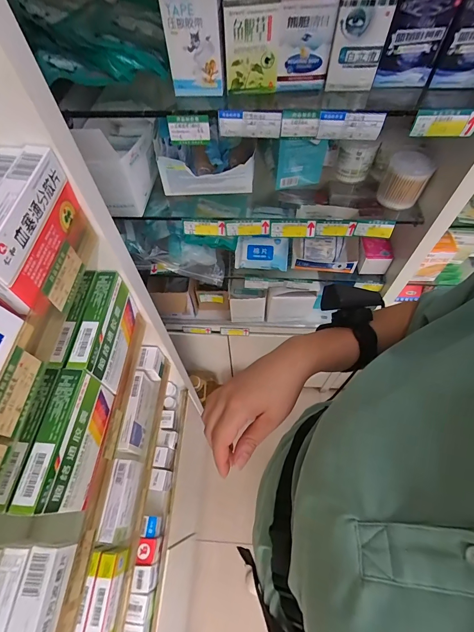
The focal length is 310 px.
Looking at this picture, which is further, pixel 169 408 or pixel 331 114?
pixel 169 408

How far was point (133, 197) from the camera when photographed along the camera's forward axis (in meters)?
0.570

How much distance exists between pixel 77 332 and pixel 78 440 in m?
0.116

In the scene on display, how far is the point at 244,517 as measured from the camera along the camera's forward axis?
1188 mm

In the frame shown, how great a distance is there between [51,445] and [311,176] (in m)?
0.634

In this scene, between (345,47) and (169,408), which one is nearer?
(345,47)

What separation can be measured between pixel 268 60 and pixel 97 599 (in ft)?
2.493

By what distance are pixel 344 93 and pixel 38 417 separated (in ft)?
1.927

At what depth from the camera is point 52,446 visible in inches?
11.34

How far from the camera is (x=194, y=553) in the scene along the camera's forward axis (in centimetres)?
118.2

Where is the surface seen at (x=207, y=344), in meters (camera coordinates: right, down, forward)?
(-0.109, 0.106, 1.150)

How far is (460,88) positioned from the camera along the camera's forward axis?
449mm

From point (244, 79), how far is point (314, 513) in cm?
52.5

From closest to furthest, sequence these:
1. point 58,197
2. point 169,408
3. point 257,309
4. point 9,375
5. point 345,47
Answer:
1. point 9,375
2. point 58,197
3. point 345,47
4. point 169,408
5. point 257,309

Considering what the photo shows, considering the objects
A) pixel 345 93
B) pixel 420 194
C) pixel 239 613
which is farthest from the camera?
pixel 239 613

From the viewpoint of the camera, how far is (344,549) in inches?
7.62

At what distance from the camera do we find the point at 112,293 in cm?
38.3

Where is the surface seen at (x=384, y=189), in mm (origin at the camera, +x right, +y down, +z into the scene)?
(292, -251, 608)

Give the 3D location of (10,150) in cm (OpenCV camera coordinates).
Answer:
(-18.8, -13.7, 25.5)

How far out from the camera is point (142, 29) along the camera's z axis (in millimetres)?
498

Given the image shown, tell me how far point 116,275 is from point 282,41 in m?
0.378

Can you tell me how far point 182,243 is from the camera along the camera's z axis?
2.488 feet

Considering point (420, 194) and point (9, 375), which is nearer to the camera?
point (9, 375)
